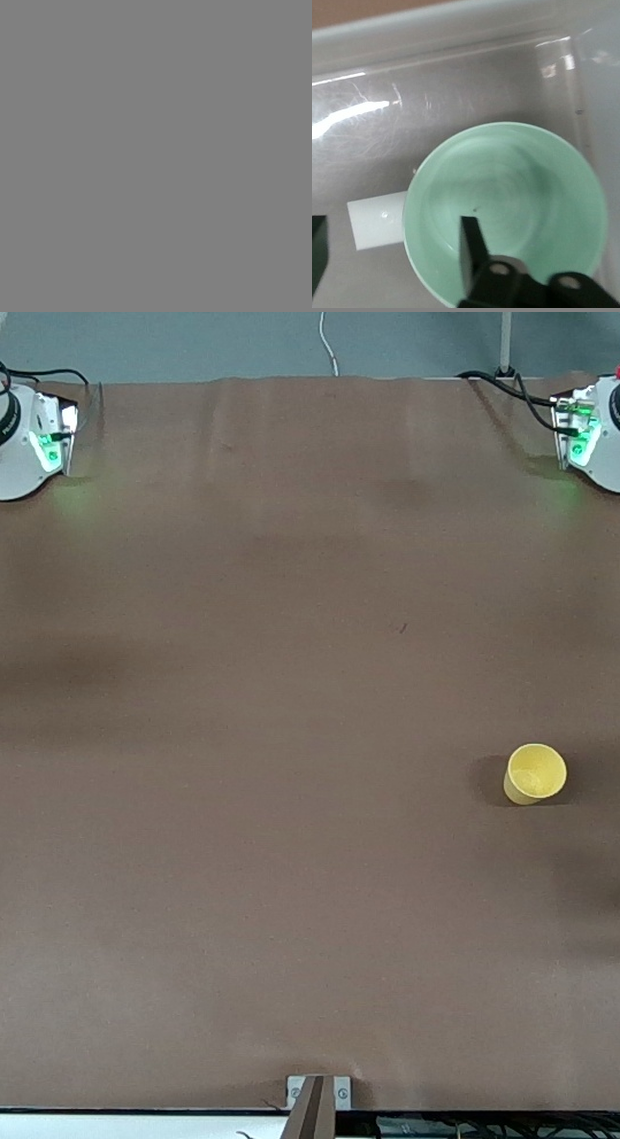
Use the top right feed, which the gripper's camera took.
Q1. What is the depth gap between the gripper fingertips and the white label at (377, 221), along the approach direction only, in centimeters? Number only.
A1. 9.9

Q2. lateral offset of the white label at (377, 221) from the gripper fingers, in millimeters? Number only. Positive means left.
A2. 17

